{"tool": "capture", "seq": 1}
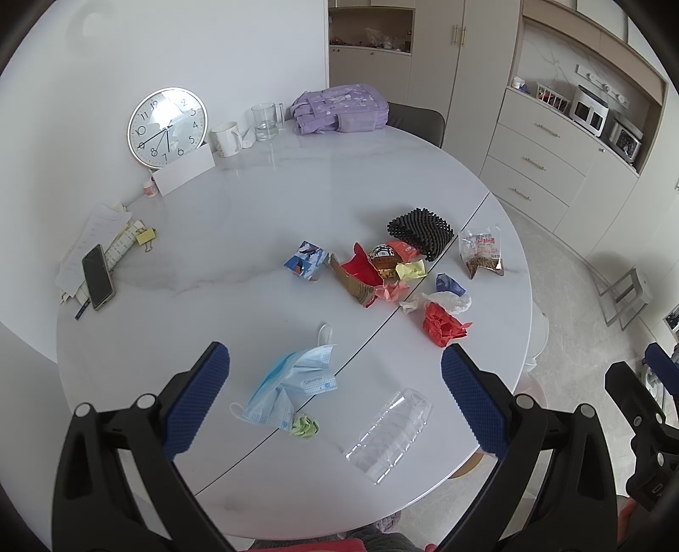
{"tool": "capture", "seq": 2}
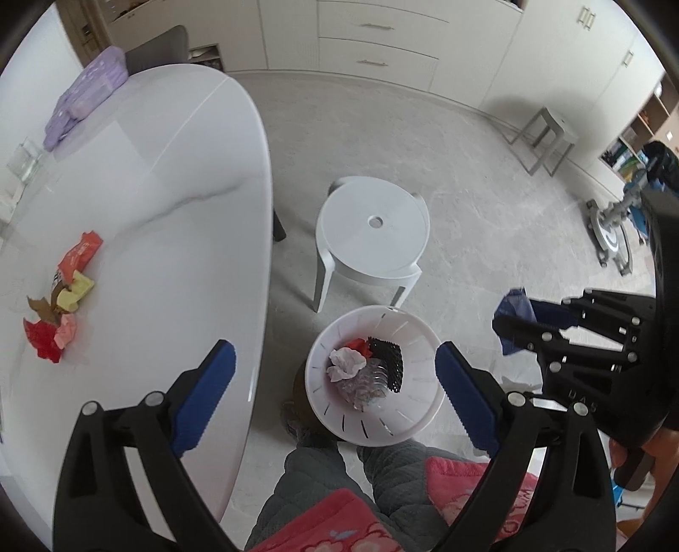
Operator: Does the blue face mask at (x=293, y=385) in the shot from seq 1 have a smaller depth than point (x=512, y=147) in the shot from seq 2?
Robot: Yes
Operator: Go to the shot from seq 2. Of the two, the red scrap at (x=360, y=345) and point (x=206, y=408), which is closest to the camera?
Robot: Point (x=206, y=408)
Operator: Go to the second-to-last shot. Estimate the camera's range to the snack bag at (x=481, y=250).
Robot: 44.2 cm
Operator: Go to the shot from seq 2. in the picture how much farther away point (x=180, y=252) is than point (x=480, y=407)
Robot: 17.0 cm
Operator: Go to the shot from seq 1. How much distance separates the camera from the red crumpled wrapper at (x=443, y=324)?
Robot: 36.5 cm
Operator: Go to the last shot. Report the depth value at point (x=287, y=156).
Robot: 123.0 cm
